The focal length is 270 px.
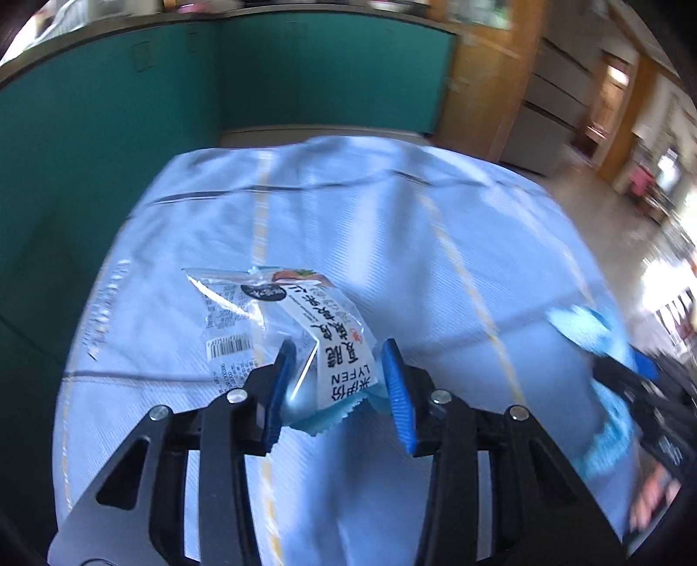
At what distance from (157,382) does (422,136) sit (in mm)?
1814

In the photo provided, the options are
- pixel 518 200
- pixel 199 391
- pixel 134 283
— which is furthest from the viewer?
pixel 518 200

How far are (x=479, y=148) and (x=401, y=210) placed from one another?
1168 mm

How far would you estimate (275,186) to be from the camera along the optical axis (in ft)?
0.756

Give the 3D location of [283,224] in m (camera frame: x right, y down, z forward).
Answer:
(-0.043, -0.044, 0.207)

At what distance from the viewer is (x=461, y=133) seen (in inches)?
45.92

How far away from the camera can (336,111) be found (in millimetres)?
1339

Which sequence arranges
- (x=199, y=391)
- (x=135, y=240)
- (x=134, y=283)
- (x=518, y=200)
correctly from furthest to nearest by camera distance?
1. (x=518, y=200)
2. (x=135, y=240)
3. (x=134, y=283)
4. (x=199, y=391)

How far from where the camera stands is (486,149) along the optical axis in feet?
3.222

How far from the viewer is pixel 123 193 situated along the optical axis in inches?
20.72

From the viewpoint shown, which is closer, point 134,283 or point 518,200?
point 134,283

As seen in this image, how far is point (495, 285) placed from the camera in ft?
0.615

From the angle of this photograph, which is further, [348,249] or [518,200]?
[518,200]

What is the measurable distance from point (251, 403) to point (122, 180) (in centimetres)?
76.9

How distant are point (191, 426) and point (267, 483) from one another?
0.219 feet

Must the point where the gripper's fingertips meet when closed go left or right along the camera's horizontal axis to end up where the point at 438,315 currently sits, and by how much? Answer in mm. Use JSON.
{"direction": "right", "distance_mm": 67}

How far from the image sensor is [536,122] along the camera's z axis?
1.135 m

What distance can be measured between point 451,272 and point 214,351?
0.168 meters

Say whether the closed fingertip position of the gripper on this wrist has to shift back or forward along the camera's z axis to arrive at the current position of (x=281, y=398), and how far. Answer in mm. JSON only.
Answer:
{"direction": "back", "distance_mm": 49}

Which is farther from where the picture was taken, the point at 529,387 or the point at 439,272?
the point at 439,272

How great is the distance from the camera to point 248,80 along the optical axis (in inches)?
43.43

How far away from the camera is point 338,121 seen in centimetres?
139.4

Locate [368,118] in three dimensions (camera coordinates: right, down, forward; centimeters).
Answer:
(18.4, -96.7, 138.6)

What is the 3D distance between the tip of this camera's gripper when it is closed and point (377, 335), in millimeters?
32

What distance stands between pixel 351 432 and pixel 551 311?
191mm

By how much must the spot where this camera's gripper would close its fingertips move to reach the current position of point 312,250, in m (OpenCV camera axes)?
(-0.018, -0.056, 0.064)

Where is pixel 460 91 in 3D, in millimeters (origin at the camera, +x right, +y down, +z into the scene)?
(666, -1026, 1073)
